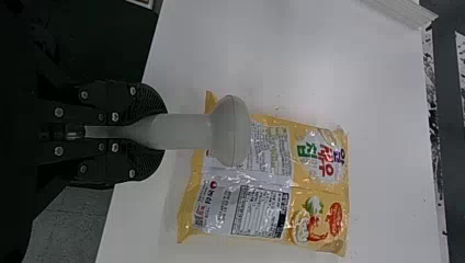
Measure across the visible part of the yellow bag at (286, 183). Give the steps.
Actual size ≈ 21.5 cm
Opposite edges: (191, 175), (347, 189)
Apparent size = √((347 − 191)² + (189 − 175)²) = 157 px
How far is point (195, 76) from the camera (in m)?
0.353
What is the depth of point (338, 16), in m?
0.492
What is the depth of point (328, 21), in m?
0.479
